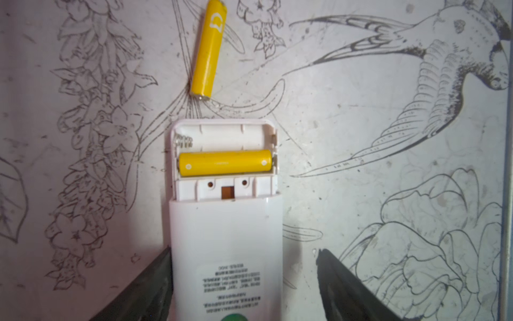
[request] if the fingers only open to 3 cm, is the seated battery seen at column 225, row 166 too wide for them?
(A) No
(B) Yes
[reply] A
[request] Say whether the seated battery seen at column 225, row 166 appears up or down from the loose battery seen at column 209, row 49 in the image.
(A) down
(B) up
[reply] A
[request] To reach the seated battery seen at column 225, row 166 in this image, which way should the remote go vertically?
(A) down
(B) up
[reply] B
